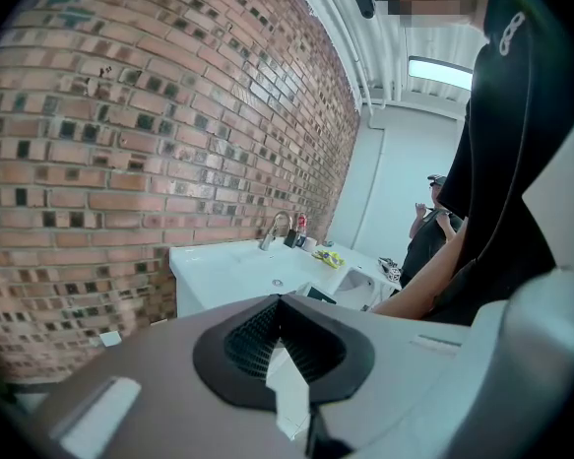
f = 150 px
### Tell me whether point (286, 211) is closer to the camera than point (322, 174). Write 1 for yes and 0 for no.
1

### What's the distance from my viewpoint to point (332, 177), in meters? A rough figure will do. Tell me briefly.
It's 1.5 m away.

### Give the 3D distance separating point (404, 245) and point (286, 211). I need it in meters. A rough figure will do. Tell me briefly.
I'd say 1.5 m.

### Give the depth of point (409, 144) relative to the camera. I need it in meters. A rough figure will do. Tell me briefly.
Depth: 1.4 m.

